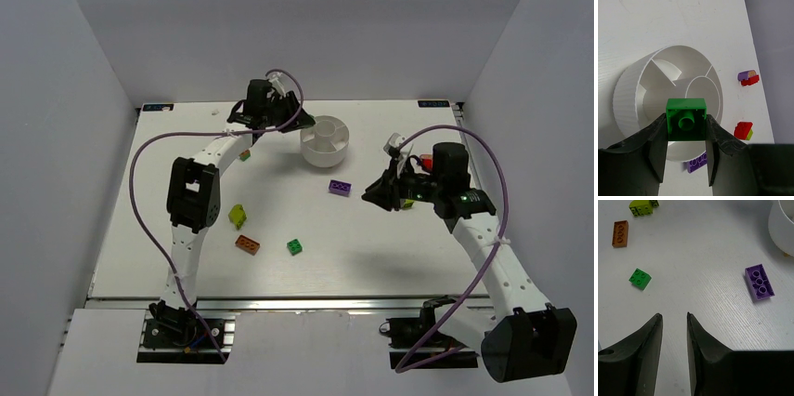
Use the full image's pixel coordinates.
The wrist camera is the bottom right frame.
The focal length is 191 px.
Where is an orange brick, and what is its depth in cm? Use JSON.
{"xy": [620, 233], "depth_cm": 44.2}
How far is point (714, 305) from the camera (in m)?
0.363
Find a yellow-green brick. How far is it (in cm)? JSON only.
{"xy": [643, 204], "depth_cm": 42.4}
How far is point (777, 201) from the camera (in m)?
0.302
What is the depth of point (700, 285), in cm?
37.9
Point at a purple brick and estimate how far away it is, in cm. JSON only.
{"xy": [759, 281], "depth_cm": 34.7}
